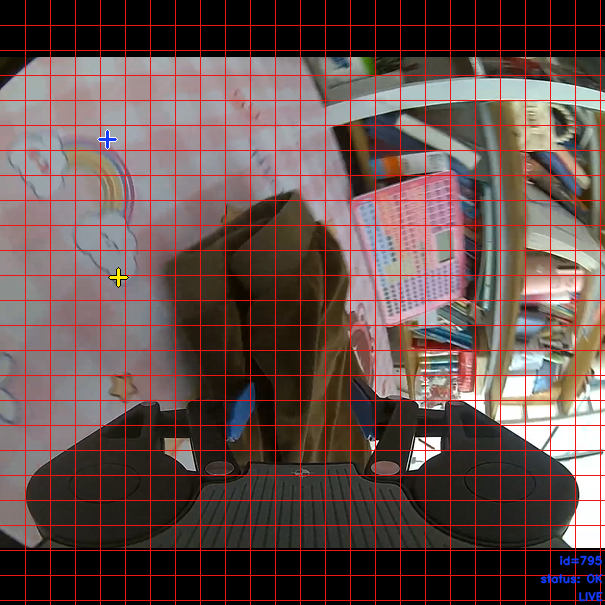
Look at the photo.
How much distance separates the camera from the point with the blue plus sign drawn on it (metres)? 0.107 m
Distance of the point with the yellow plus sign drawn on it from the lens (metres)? 0.120 m
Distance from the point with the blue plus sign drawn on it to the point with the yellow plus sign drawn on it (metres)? 0.083 m
